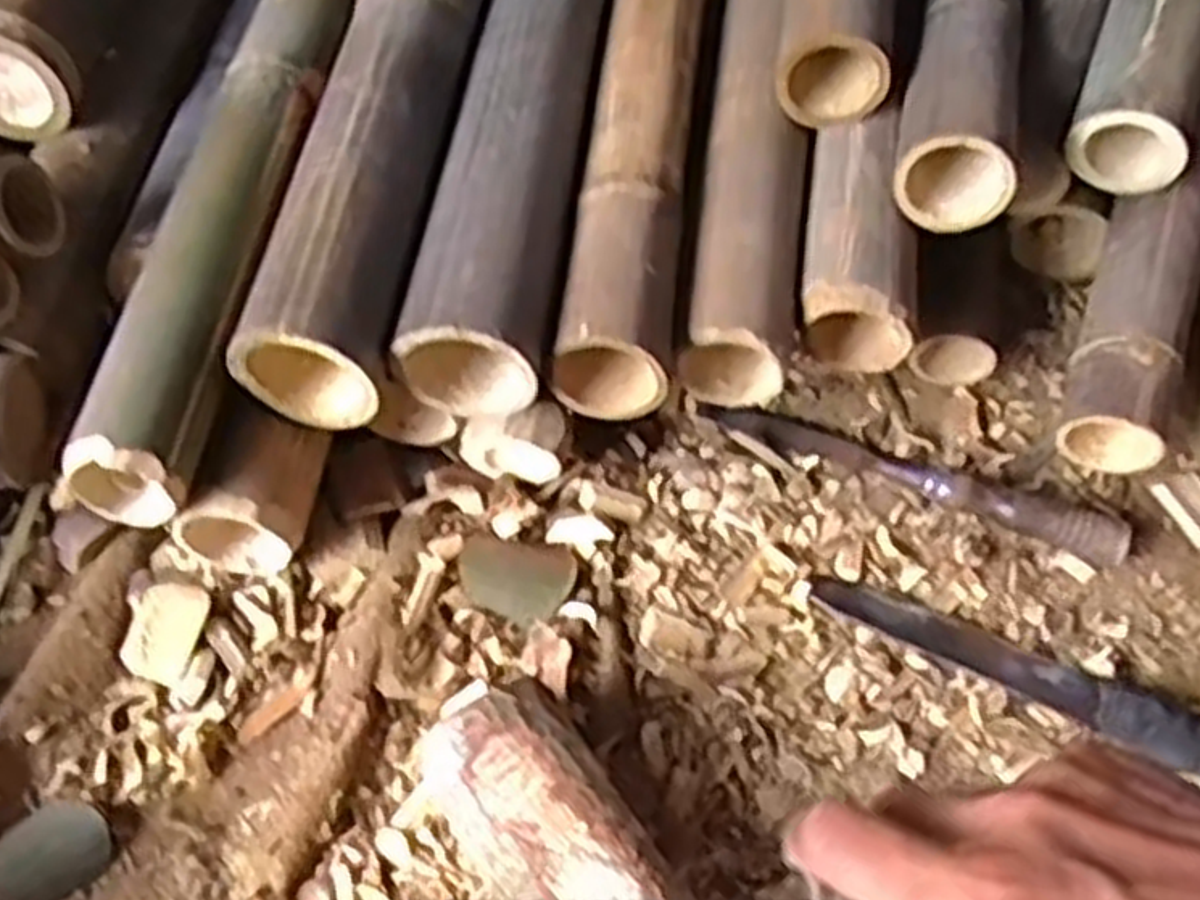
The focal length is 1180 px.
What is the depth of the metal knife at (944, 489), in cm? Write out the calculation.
Opposite edges: (704, 408), (1130, 555)
True size parallel to the image plane ≈ 25.5 cm
Size in the image = sqrt((1130 - 704)^2 + (555 - 408)^2) = 451 px
Distance from the camera = focal length * true size / size in the image = 1180 * 25.5 / 451 = 66.7 cm
